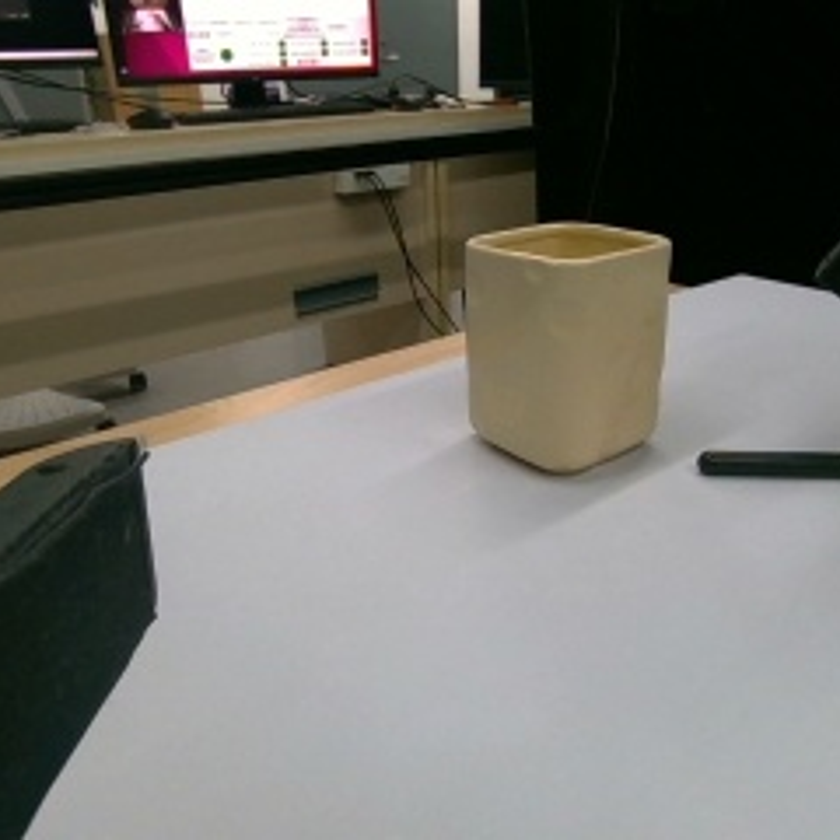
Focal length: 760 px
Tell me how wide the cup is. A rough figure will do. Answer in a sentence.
The cup is approximately 97 millimeters in width.
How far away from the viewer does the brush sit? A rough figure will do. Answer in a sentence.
From the lens, the brush is about 368 millimeters away.
